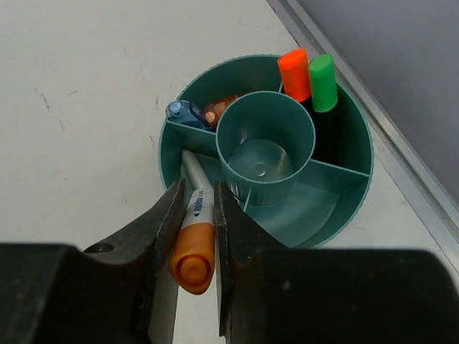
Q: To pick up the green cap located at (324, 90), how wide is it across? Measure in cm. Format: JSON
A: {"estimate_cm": 1.7}
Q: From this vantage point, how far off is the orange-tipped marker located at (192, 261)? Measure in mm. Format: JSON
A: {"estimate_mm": 89}
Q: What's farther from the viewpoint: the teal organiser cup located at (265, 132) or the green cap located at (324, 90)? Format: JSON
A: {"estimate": "teal organiser cup"}
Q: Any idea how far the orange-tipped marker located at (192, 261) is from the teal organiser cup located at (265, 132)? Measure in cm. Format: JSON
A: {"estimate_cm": 20.2}
